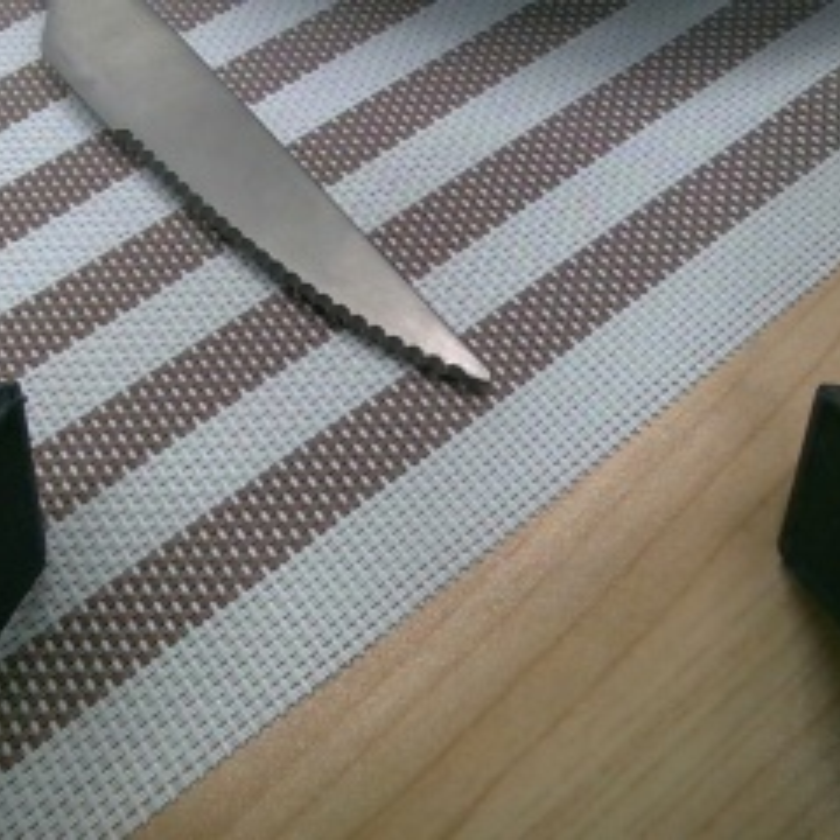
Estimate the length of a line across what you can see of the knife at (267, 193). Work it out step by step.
Physical size ≈ 1.6 cm
Edge pixels: (224, 237), (296, 165)
Apparent size = √((296 - 224)² + (237 - 165)²) = 102 px
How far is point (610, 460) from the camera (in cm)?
10.1
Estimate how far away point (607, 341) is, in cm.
10.8
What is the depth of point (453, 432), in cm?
10.3
